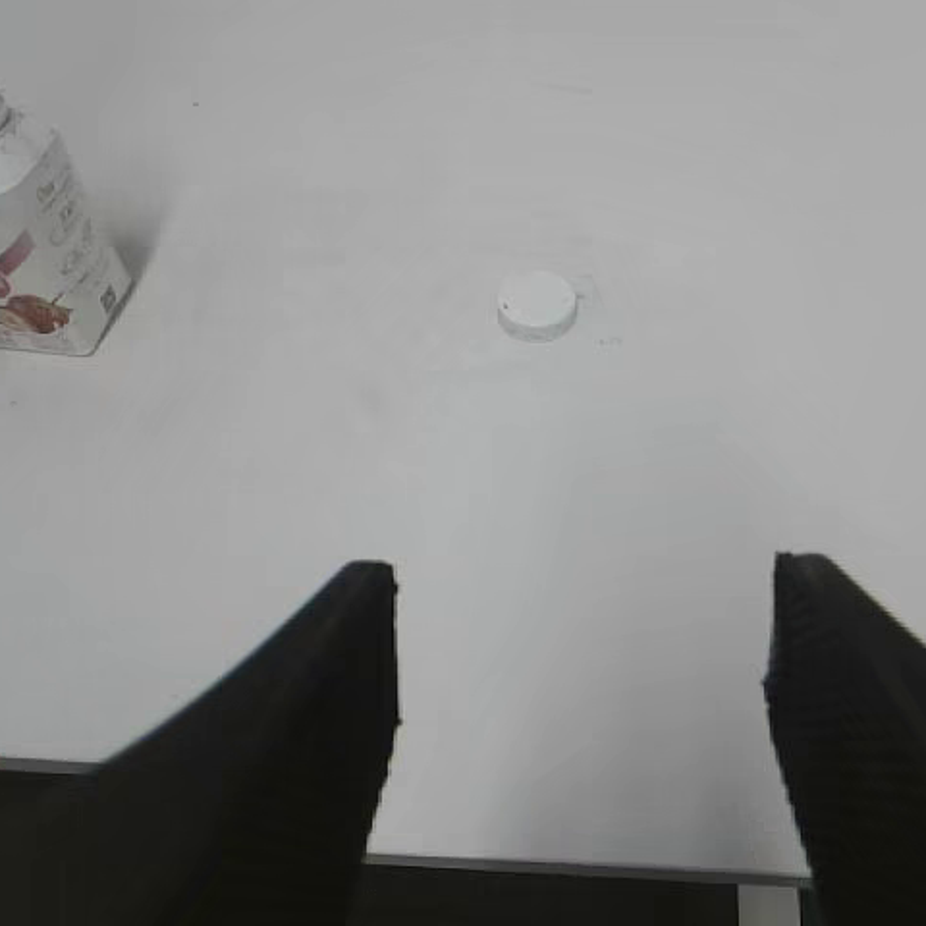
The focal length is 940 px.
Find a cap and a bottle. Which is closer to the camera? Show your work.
Cap: at (539, 307), depth ~ 45.7 cm
Bottle: at (37, 240), depth ~ 39.5 cm
Comparison: 39.5 < 45.7
Closer: bottle
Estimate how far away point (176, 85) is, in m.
0.57
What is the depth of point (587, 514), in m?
0.40
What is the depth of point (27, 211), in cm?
38.6
